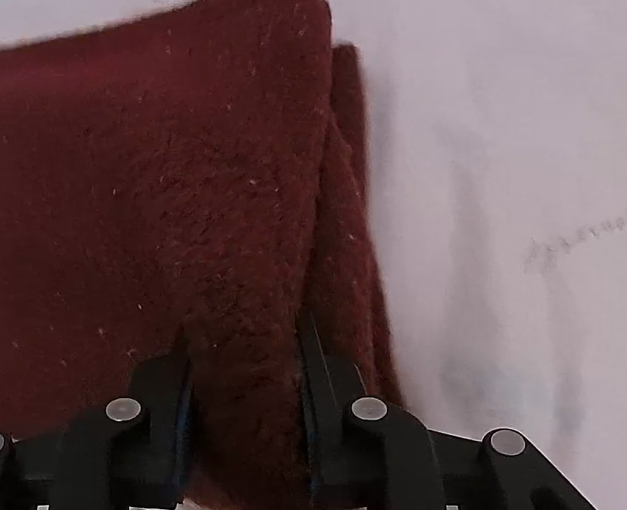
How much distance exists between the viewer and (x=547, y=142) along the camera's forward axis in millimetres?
212

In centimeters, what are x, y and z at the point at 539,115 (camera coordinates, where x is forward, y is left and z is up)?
(21.5, -12.4, 7.1)

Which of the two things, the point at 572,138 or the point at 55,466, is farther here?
the point at 572,138

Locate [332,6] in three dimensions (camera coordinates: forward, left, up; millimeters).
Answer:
(251, -15, 152)

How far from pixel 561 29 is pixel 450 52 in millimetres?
78

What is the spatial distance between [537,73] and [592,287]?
0.393 ft

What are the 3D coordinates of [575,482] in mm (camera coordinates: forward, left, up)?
(176, -132, -114)

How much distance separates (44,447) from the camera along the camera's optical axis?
0.067 metres

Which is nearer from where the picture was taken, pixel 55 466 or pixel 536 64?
pixel 55 466

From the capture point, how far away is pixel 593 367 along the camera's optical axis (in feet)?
0.615

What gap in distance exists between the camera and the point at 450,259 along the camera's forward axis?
8.31 inches

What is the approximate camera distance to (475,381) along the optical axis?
19.8cm

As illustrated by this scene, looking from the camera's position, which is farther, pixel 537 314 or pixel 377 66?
pixel 377 66

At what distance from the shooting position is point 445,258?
0.212 meters

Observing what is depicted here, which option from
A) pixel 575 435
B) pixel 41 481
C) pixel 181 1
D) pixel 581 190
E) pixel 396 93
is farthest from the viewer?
pixel 181 1

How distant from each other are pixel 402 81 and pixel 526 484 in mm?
215

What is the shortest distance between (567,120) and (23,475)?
265 mm

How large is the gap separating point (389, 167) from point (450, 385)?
4.35 inches

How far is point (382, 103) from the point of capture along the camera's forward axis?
232mm

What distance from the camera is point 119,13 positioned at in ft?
0.944

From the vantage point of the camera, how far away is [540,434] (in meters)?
0.186

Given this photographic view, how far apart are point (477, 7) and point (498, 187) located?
0.116 metres

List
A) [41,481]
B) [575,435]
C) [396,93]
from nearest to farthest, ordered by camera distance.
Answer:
[41,481] → [575,435] → [396,93]
